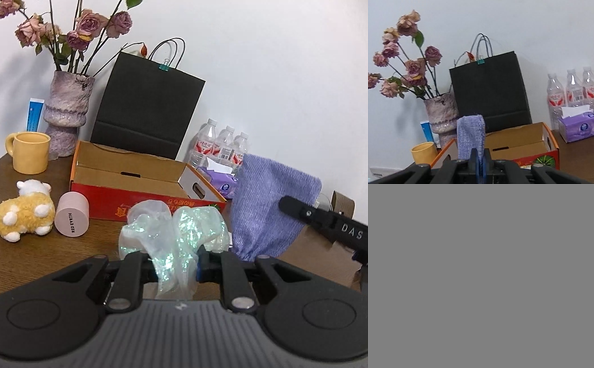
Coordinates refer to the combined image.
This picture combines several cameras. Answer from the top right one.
depth reading for the purple tissue pack at (581, 126) = 0.468 metres
viewer distance to the spot at (432, 95) = 0.667 metres
additional distance the spot at (501, 112) beyond the spot at (520, 162) = 0.239 metres
the purple tissue pack at (581, 126) to the spot at (590, 14) straight line = 0.447 metres
the spot at (590, 14) observed depth = 0.546 metres
Euclidean distance the spot at (432, 95) to the spot at (501, 112) = 0.279 metres
the spot at (393, 60) camera depth = 0.841 metres
